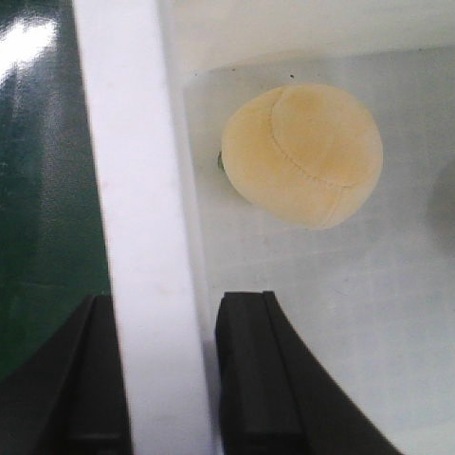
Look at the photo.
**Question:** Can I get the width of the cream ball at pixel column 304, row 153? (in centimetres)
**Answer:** 8.4 centimetres.

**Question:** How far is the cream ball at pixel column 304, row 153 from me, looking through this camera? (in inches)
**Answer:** 9.2 inches.

